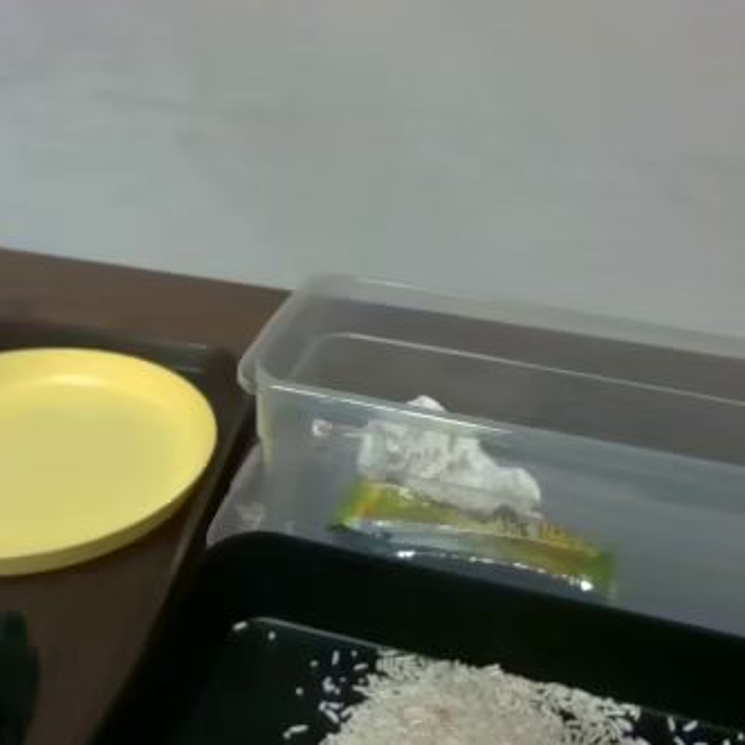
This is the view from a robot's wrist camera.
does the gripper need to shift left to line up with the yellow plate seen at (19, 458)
yes

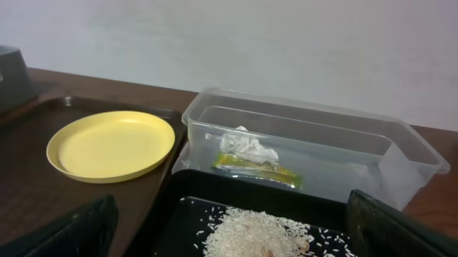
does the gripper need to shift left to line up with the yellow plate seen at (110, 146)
yes

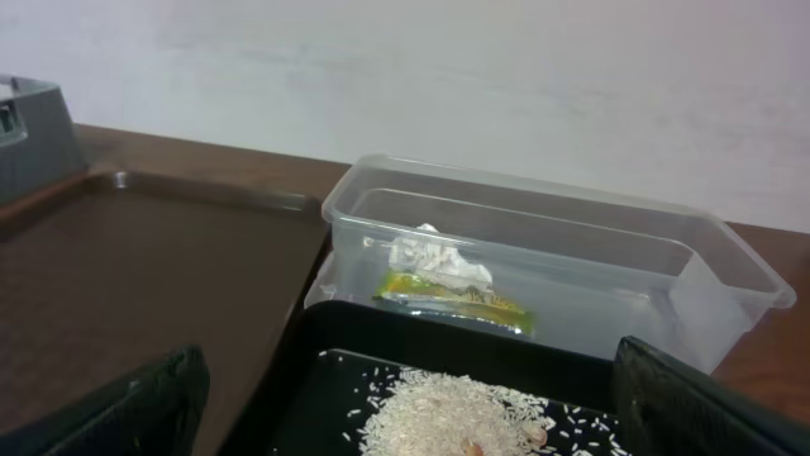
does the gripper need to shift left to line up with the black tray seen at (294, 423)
yes

